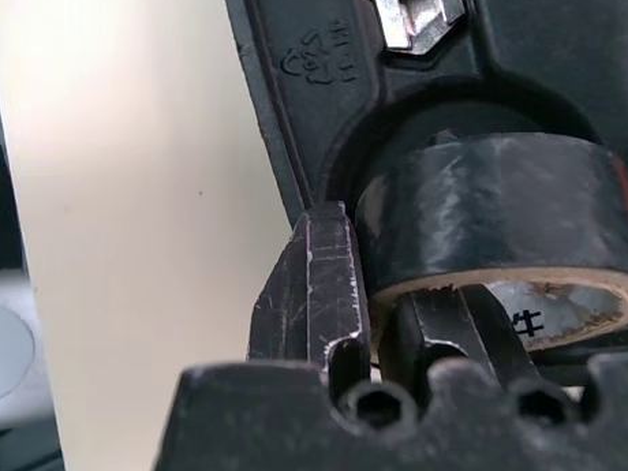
1. How far from the camera would you say the surface at (377, 204) is?
7.9 cm.
2. the depth at the surface at (591, 260)?
6.4 cm.
3. How long would a straight line from the surface at (86, 34) to the surface at (591, 260) be?
14.4 cm.
4. If I'm looking through this camera, how far away is the surface at (165, 113)?
14.6 cm.
